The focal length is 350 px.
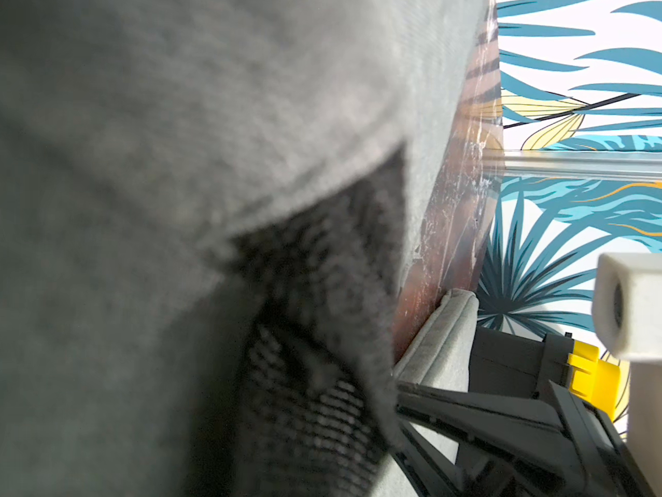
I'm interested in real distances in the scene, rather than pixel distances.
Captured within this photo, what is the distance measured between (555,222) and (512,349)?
0.294 m

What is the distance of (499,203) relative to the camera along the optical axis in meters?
0.770

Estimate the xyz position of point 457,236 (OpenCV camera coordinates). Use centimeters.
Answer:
(14.0, -1.2, 43.4)

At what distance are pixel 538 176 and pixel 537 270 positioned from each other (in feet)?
0.564

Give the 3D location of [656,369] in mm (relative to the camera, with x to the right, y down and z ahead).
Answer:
(109, 39, 141)

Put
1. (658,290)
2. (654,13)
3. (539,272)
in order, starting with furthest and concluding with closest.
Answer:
(539,272), (654,13), (658,290)

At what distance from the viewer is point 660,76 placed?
0.512 meters

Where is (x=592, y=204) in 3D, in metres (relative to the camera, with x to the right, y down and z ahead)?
(0.448, -0.073, 0.703)

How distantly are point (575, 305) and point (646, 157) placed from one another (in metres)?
0.250

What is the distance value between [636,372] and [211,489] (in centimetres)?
16.5

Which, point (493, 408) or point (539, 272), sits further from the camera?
point (539, 272)

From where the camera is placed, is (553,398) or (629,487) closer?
(629,487)

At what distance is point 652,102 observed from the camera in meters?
0.560

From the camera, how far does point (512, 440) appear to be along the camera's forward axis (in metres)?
0.148

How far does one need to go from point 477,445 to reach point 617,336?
2.45 inches

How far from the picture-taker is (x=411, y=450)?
174 mm

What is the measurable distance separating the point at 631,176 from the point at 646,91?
18.9 cm

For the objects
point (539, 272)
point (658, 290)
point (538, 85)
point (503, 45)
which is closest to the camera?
point (658, 290)

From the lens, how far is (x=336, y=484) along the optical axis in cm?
7.5

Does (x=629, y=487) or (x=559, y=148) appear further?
(x=559, y=148)

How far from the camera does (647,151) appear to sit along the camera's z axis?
666 millimetres

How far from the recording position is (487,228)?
64.7 cm

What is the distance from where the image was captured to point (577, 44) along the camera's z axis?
1.578ft
